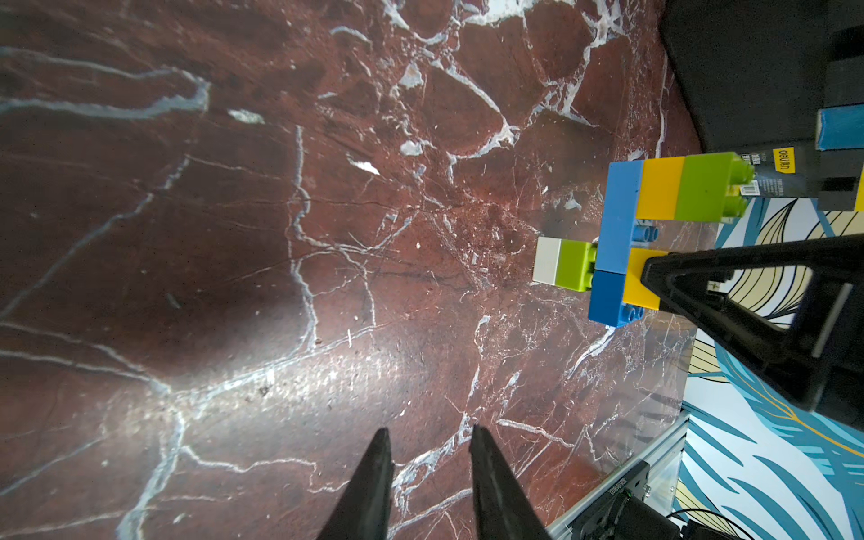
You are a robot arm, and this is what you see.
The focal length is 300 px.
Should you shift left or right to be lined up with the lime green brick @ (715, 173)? right
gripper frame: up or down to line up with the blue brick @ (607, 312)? down
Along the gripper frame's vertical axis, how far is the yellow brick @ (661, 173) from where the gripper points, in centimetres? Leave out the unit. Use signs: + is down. -5.5
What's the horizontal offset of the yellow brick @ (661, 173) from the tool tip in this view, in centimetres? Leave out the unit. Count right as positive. +13.6
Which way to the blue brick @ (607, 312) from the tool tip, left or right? right
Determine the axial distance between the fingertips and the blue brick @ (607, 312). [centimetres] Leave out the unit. 10.4
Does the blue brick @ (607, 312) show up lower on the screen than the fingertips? Nope.
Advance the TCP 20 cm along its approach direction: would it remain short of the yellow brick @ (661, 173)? Nope.
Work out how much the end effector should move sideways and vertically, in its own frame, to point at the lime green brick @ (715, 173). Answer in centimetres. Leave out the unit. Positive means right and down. (+15.3, -5.8)
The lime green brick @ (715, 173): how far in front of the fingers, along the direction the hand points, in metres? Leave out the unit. 0.103
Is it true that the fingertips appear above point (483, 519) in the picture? Yep.
